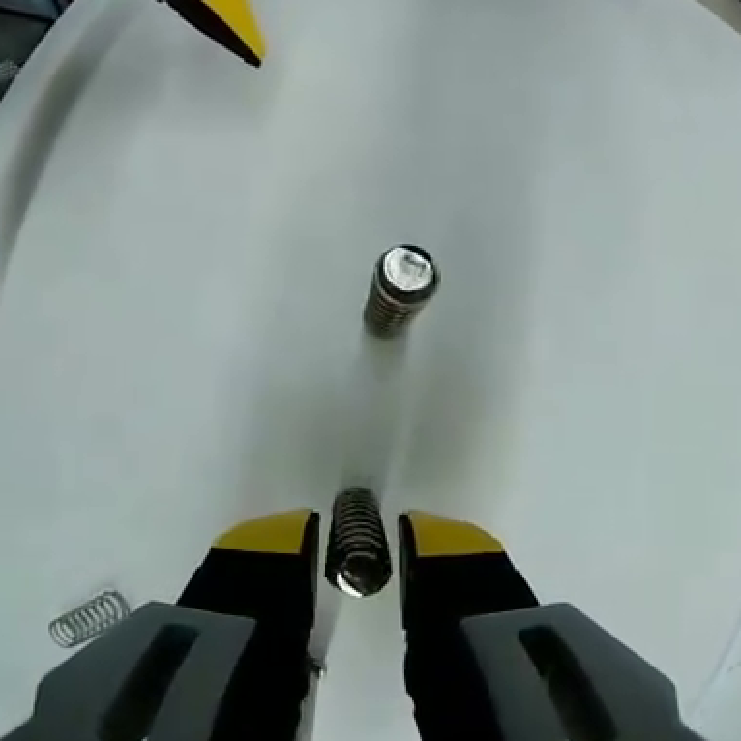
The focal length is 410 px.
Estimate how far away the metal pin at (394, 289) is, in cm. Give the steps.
Actual span ≈ 1.3 cm
Opposite edges: (373, 272), (418, 309)
Span in pixels = sqrt((418 - 373)^2 + (309 - 272)^2) = 58 px
Distance = focal length * actual span / span in pixels = 410 * 1.3 / 58 = 9.2 cm
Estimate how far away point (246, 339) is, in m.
0.144
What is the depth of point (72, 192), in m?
0.153
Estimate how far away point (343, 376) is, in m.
0.143
